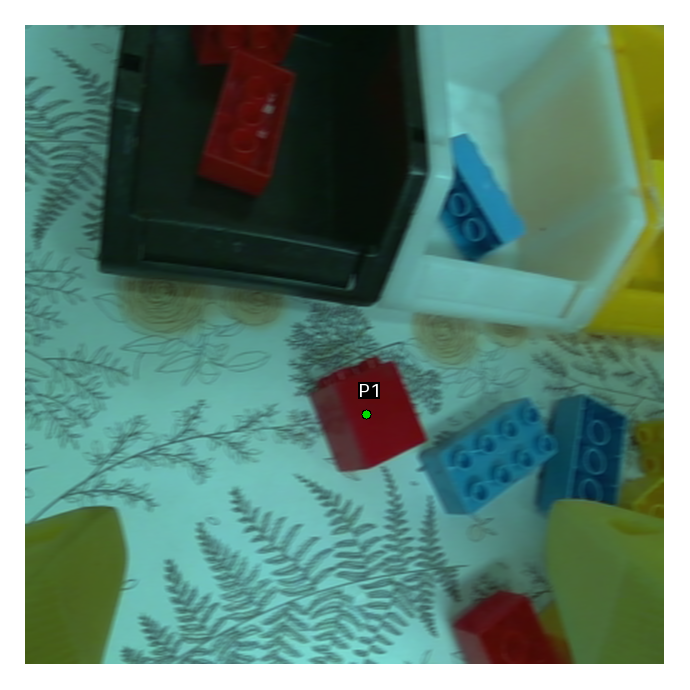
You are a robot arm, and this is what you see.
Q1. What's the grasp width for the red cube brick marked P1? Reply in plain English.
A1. Just about 1.7 inches.

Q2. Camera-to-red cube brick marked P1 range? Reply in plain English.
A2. That's 9.3 inches.

